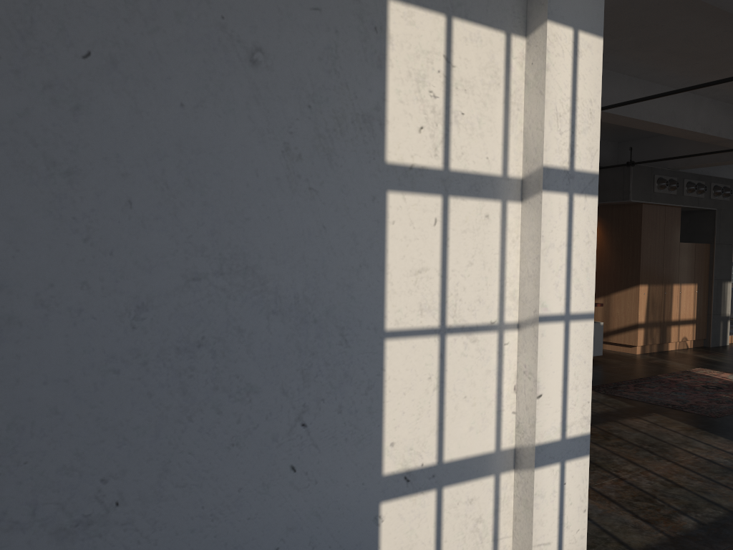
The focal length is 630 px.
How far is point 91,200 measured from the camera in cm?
203

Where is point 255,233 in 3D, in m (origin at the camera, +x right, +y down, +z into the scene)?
(-0.51, -0.21, 2.34)

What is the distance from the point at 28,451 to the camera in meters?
1.97

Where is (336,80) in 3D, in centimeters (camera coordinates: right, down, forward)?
(-22, -82, 250)

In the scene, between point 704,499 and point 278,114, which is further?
point 704,499

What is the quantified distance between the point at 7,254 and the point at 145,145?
543mm

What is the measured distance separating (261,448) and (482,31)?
2.06m

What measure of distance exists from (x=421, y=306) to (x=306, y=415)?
2.28 ft

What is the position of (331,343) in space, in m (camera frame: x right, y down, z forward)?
(-0.25, 0.22, 2.54)

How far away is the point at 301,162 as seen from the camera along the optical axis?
2431 millimetres

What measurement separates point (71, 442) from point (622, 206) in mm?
11056

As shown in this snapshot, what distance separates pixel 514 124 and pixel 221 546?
2.23 meters

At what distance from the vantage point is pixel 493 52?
9.66ft

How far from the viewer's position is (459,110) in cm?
285

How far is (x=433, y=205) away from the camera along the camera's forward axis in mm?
2794

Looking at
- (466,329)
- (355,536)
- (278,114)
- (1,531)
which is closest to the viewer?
(1,531)

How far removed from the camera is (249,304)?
2342mm

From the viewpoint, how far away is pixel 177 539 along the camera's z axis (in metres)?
2.24

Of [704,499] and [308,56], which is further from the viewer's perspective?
[704,499]

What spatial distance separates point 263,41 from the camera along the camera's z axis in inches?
91.3

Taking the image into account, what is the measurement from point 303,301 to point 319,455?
628 mm

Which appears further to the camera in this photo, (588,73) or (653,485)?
(653,485)

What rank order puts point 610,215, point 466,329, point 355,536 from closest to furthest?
1. point 355,536
2. point 466,329
3. point 610,215
